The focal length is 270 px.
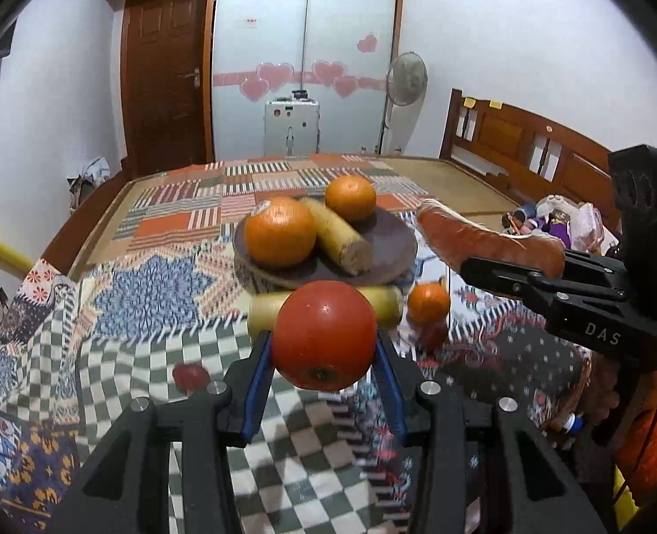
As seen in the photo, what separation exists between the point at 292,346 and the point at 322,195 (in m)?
0.296

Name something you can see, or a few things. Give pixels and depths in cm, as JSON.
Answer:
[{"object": "plate", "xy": [394, 245], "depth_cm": 28.7}]

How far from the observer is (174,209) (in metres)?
0.765

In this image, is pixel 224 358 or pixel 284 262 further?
pixel 284 262

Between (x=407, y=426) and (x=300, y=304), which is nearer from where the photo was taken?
(x=407, y=426)

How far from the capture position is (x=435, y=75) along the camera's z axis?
146.3cm

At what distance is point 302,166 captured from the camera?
1145mm

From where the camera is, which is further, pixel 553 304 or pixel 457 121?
pixel 457 121

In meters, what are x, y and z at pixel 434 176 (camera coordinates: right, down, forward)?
(0.549, -0.470, 1.255)

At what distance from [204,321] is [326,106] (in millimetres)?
2164

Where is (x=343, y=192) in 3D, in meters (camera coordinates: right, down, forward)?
(0.017, -0.087, 0.305)

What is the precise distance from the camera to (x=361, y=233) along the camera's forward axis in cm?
31.6

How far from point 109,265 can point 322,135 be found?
2.104m

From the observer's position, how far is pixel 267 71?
1586 millimetres

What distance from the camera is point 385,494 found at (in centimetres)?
10.7

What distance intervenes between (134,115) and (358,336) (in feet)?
9.554

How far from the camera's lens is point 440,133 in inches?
63.71

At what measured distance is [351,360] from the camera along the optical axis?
98mm
